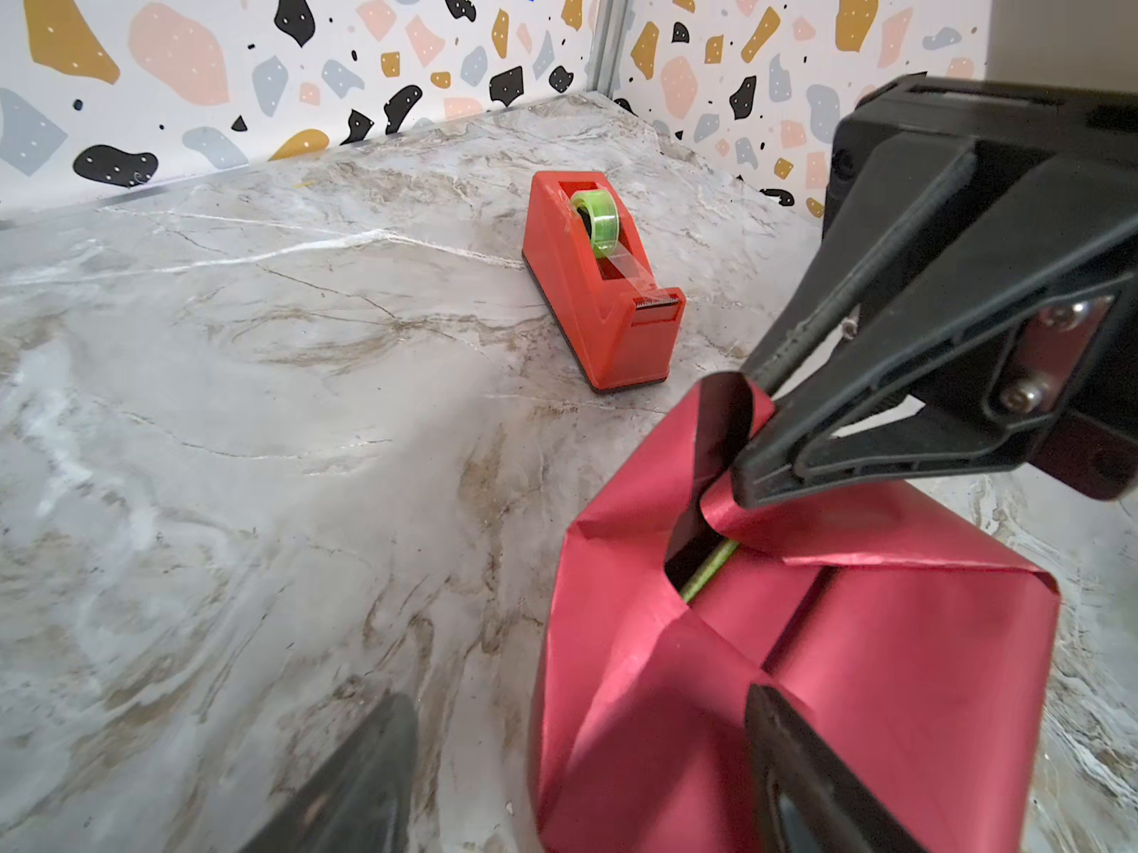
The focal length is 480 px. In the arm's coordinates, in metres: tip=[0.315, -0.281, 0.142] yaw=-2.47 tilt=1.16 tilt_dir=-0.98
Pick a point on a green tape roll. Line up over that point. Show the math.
Green tape roll: pixel (594, 202)
Where the gripper would land: (577, 726)
Error right in the image ~ 0.021 m
Error up in the image ~ 0.299 m
Image right, in the arm's axes = (cos(yaw), sin(yaw)) = (cos(-2.47), sin(-2.47)) = (-0.783, -0.622)
Image up, in the arm's axes = (-sin(yaw), cos(yaw)) = (0.622, -0.783)
Move = error right * image right + error up * image up = 0.021 * (-0.783, -0.622) + 0.299 * (0.622, -0.783) = (0.170, -0.247) m
Target = tip + move = (0.315, -0.281) + (0.170, -0.247) = (0.485, -0.528) m
Length of the move = sqrt(0.170**2 + (-0.247)**2) = 0.300 m
Lined up before moving (within 0.02 m)? 0.300 >= 0.02, so no
